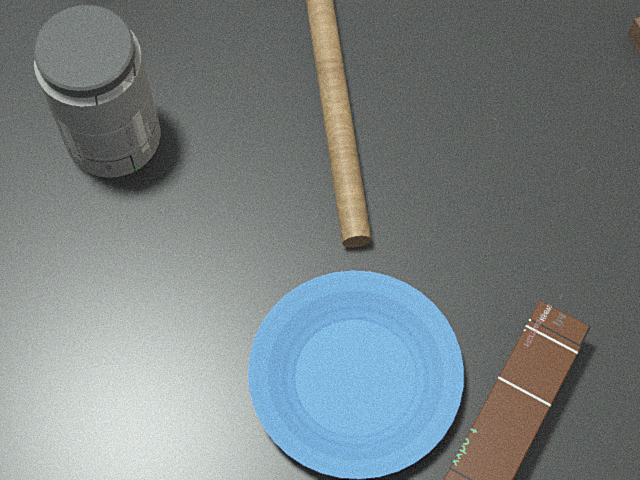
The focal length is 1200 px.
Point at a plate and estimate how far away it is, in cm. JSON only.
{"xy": [355, 374], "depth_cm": 97.0}
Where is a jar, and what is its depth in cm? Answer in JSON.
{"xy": [97, 90], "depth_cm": 90.8}
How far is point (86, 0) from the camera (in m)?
1.112
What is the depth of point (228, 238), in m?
1.020
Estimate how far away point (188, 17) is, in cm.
110.6
